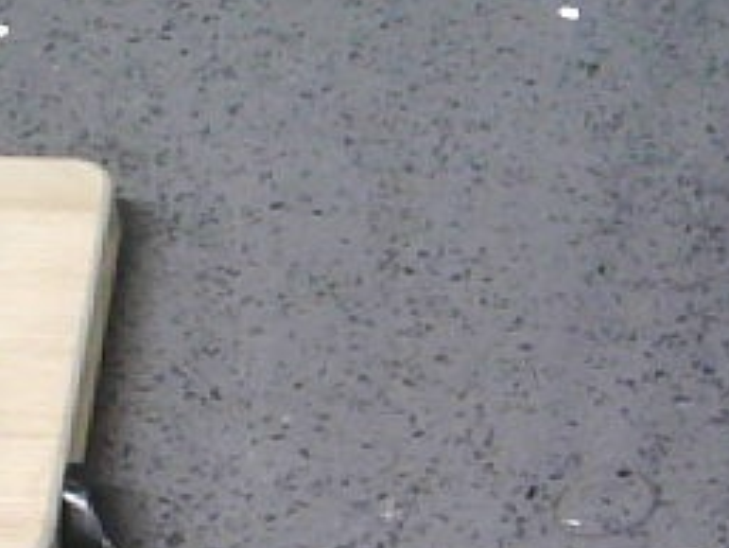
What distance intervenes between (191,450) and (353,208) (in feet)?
0.256

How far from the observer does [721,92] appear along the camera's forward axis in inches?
14.45

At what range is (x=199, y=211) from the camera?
336mm

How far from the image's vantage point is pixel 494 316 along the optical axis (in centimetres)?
31.5

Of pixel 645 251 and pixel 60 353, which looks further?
pixel 645 251

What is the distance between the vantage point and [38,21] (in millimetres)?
382

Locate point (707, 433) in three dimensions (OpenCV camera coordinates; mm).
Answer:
(73, 34, 293)

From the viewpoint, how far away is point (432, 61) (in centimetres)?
37.3

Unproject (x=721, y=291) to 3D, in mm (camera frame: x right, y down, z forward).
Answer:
(83, 4, 321)

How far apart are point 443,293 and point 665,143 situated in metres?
0.077

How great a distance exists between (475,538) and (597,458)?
0.033 m

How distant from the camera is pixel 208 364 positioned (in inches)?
12.00

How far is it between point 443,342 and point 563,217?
49mm

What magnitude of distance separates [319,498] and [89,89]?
138 millimetres

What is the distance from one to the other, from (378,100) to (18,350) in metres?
0.124

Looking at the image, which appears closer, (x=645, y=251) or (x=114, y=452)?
(x=114, y=452)

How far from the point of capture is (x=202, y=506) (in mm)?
280

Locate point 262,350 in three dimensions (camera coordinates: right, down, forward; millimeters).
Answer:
(-23, 17, 307)

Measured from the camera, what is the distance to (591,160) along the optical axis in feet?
1.146

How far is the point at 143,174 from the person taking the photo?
344 millimetres
